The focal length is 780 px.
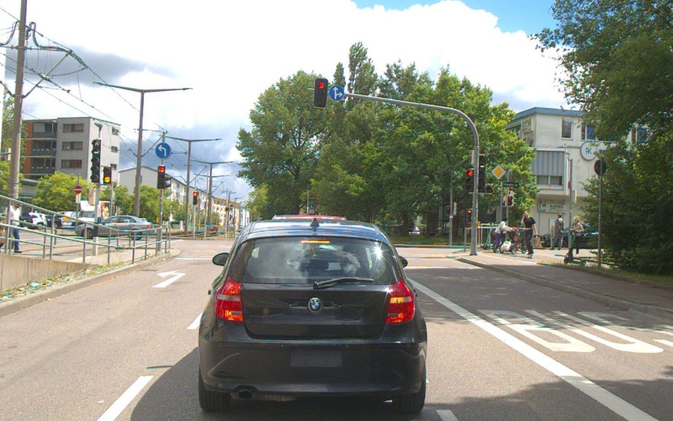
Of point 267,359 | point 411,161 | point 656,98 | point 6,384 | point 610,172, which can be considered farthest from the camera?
point 411,161

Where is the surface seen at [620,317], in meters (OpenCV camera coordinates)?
(4.40, 1.58, 12.10)

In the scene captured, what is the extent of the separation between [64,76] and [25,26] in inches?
120

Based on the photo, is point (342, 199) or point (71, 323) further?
point (342, 199)

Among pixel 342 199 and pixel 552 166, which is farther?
pixel 342 199

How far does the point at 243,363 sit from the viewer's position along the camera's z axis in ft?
17.2

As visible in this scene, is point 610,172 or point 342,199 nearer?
point 610,172

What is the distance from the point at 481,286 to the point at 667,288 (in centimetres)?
376

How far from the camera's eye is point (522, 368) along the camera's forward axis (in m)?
7.74

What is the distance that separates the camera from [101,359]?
7.95 m

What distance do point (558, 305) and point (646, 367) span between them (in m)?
5.69

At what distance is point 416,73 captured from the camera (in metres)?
69.4

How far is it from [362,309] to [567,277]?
46.2ft

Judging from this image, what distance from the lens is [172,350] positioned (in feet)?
28.0

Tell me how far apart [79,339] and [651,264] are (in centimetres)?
1630

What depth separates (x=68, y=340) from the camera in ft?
29.3

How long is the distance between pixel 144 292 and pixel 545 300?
24.3 feet

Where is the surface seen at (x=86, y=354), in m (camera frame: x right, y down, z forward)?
(-2.58, 1.42, 8.01)

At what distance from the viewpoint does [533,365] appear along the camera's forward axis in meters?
7.92

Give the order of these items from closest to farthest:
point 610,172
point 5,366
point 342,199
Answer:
point 5,366, point 610,172, point 342,199

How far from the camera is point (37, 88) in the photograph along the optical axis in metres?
28.4

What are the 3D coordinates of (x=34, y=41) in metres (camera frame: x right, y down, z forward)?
(-11.17, -5.96, 28.52)

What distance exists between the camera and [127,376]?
7.13 m
